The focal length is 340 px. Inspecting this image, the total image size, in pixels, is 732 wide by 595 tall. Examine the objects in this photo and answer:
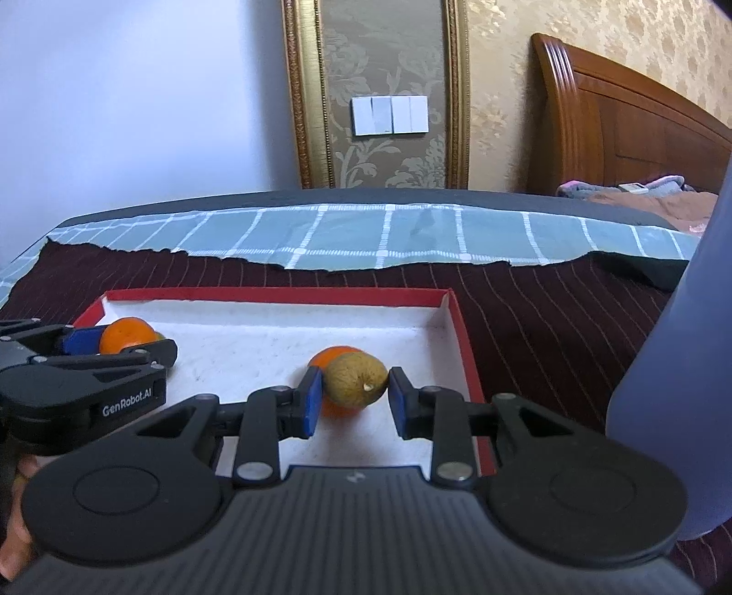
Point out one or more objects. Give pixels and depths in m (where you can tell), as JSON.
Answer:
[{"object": "tall blue-grey container", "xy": [678, 366]}, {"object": "brownish-green fruit", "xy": [355, 381], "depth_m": 0.133}]

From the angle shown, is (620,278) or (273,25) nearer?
(620,278)

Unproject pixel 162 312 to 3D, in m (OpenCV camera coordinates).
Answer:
(-0.171, 0.020, 0.270)

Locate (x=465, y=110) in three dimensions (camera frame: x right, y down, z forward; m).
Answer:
(0.265, -0.429, 0.705)

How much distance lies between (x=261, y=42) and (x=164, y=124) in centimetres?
32.2

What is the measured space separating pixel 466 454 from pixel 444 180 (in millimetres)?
830

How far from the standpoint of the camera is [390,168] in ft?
2.527

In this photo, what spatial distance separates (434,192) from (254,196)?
0.293 metres

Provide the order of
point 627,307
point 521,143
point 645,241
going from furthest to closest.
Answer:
point 521,143 > point 645,241 > point 627,307

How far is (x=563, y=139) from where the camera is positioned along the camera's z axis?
0.688m

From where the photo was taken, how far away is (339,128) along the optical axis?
70.0 cm

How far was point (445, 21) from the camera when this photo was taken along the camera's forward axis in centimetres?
57.9

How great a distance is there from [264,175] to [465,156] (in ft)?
1.684

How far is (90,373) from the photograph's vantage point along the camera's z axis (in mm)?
105

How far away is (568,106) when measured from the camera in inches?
26.02

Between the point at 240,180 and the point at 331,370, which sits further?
the point at 240,180

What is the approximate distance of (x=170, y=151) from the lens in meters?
0.746

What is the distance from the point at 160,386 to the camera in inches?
5.45
